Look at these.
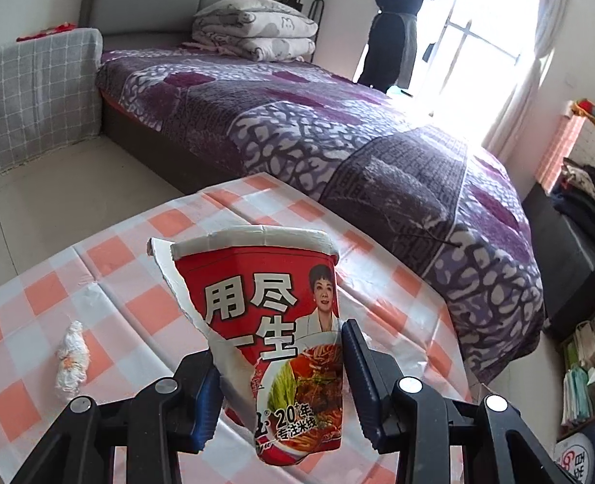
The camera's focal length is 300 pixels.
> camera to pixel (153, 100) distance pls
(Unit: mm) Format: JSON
{"answer_mm": 797}
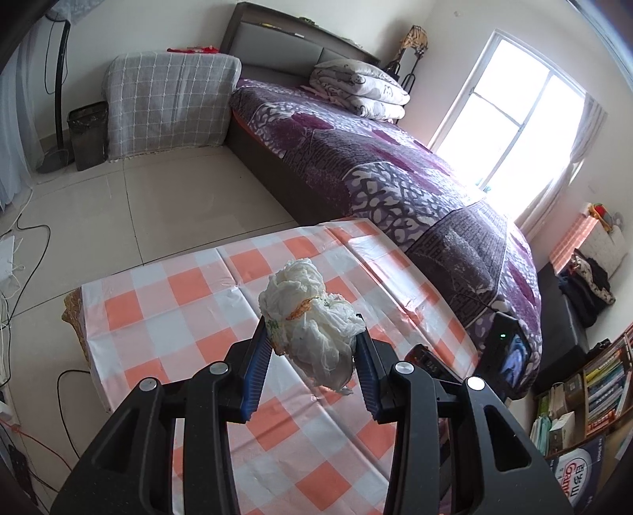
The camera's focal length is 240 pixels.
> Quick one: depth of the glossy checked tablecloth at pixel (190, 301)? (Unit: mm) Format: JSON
{"answer_mm": 317}
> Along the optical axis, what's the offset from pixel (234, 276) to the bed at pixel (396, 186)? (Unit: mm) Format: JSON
{"answer_mm": 299}
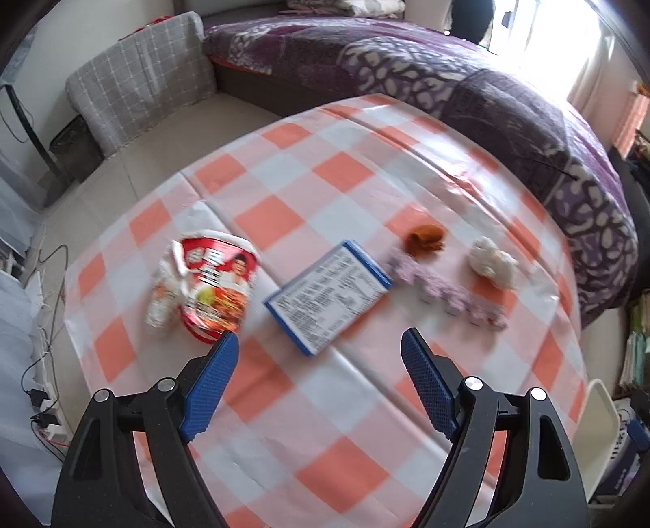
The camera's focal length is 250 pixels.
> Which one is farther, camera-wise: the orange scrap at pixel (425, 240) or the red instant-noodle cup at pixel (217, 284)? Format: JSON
{"answer": "orange scrap"}
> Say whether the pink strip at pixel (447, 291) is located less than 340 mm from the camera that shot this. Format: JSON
{"answer": true}
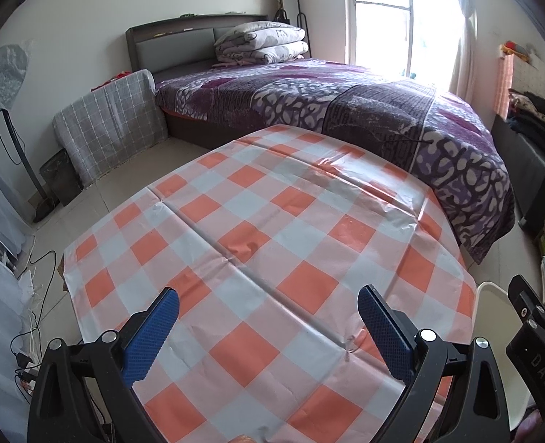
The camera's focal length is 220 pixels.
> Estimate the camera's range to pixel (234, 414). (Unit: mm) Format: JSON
{"answer_mm": 157}
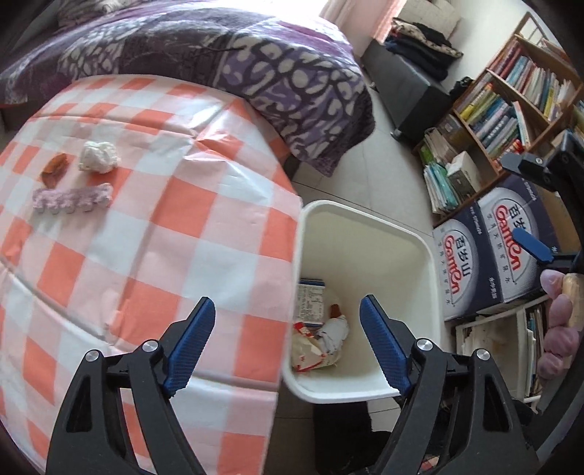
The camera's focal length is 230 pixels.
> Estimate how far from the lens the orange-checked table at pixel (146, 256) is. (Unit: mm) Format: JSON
{"answer_mm": 176}
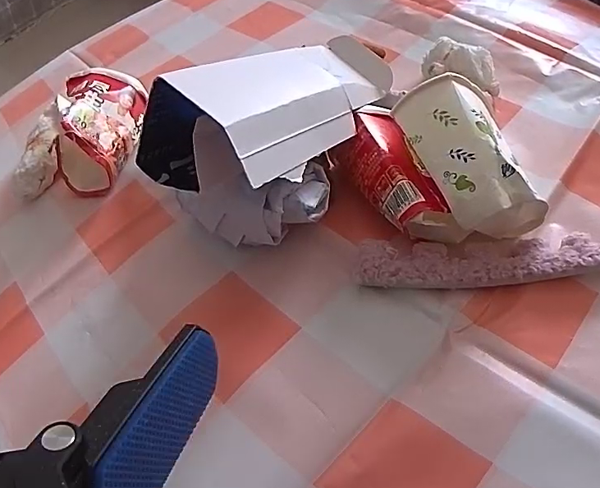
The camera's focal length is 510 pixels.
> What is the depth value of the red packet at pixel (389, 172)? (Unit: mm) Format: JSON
{"answer_mm": 258}
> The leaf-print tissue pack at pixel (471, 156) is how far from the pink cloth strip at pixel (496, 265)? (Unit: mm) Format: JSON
{"answer_mm": 58}
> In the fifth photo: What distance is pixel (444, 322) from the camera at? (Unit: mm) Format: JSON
{"answer_mm": 596}
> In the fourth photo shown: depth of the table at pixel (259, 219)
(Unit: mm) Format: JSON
{"answer_mm": 343}
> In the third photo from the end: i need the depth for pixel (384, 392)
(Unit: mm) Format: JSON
{"answer_mm": 158}
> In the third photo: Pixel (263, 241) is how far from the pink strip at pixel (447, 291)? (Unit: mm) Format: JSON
{"answer_mm": 183}
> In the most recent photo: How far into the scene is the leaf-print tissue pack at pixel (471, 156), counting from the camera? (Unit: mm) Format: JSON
{"answer_mm": 231}
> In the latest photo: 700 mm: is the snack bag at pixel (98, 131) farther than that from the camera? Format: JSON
{"answer": false}
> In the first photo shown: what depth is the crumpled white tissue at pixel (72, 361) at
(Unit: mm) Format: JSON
{"answer_mm": 216}
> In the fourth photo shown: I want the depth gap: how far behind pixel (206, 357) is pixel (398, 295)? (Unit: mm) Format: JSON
{"answer_mm": 37}
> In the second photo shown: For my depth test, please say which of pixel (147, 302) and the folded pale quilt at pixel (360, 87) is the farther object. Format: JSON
{"answer": "folded pale quilt at pixel (360, 87)"}
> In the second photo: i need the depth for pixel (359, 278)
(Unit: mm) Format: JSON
{"answer_mm": 467}
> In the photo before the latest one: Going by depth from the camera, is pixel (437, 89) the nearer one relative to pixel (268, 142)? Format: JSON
{"answer": false}
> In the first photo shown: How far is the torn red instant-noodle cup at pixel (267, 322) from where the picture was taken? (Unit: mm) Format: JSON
{"answer_mm": 93}
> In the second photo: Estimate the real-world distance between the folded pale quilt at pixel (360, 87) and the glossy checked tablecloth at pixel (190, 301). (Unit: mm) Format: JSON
{"answer_mm": 1593}
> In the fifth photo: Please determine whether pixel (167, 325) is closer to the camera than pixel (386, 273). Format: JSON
{"answer": true}
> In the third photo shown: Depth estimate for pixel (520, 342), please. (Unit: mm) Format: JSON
{"answer_mm": 191}
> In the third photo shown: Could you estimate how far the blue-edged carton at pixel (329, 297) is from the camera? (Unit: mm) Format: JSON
{"answer_mm": 195}
